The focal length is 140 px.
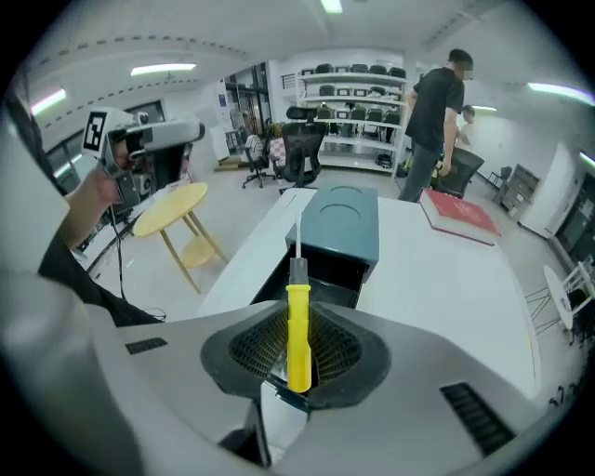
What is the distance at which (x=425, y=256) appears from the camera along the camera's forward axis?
0.26 m

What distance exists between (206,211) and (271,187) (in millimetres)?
1219

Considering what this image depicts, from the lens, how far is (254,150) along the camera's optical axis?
2124 millimetres

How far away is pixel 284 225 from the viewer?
0.37 metres

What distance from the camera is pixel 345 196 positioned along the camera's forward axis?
311mm

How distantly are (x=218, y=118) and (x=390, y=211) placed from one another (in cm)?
588.0

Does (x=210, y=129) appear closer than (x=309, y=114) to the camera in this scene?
No

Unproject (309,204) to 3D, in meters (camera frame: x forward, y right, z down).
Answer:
(0.295, 0.022, -0.061)

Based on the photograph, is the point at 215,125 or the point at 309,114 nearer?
the point at 309,114

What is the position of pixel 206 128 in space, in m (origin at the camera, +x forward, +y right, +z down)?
(3.185, -2.747, -3.148)

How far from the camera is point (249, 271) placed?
270 millimetres

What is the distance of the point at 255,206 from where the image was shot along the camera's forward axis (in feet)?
6.88

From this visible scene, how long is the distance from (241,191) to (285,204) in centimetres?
245.8

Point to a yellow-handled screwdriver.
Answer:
[298, 328]

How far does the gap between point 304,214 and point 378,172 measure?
3228 mm

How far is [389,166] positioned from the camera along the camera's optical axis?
2369 mm

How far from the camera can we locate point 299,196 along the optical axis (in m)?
0.47

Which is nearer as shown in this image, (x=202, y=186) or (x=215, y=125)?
(x=202, y=186)
